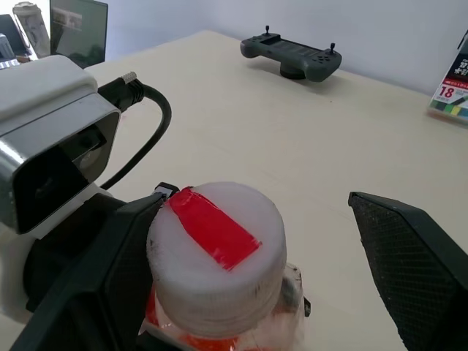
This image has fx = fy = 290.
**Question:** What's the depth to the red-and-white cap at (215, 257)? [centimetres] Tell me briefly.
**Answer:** In camera coordinates, the red-and-white cap at (215, 257) has a depth of 7.9 centimetres.

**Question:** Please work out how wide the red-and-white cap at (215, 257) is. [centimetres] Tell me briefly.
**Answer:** The real-world width of the red-and-white cap at (215, 257) is close to 3.9 centimetres.

